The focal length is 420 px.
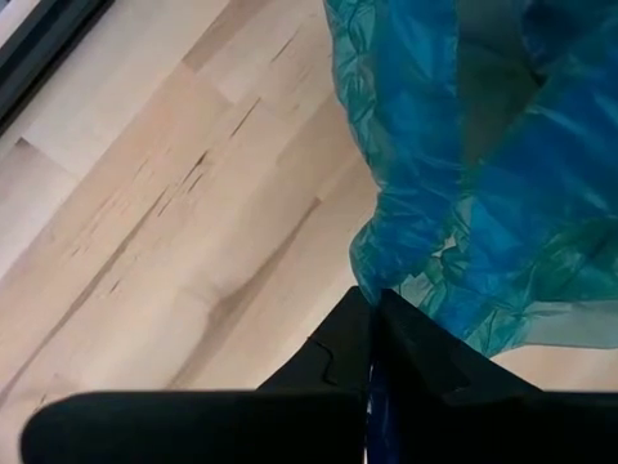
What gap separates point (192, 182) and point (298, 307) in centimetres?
11.5

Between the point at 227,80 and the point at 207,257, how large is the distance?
0.397 feet

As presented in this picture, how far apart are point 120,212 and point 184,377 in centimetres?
12.3

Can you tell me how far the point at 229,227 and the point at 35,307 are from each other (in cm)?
13.8

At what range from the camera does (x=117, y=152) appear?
285 millimetres

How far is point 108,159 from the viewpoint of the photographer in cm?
28.4

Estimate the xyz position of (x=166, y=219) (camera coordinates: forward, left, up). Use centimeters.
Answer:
(29.2, 9.6, 0.8)

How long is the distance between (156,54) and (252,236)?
0.442 ft

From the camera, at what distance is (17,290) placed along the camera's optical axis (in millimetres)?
287

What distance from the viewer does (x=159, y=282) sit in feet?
0.968

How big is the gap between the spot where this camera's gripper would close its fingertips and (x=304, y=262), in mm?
196

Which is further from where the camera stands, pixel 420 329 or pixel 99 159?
pixel 99 159

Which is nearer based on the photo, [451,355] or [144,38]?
[451,355]

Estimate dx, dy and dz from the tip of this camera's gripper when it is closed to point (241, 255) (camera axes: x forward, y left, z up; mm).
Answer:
(191, 66, 3)

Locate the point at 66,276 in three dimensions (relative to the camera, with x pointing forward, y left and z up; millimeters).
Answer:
(289, 161, -30)

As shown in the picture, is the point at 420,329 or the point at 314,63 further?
the point at 314,63

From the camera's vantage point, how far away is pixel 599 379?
0.338 m

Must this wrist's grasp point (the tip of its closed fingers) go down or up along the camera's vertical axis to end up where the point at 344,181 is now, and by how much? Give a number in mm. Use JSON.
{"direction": "up", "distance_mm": 57}

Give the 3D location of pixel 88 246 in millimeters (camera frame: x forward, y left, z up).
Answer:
(288, 147, -10)

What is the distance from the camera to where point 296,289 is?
30.5 cm

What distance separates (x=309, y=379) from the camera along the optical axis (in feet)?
0.200

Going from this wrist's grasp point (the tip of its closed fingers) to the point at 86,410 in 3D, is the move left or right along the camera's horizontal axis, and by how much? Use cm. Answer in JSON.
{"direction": "left", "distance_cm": 3.7}

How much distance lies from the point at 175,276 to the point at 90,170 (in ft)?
0.289

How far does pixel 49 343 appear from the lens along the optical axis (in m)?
0.292

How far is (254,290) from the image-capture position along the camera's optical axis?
302mm
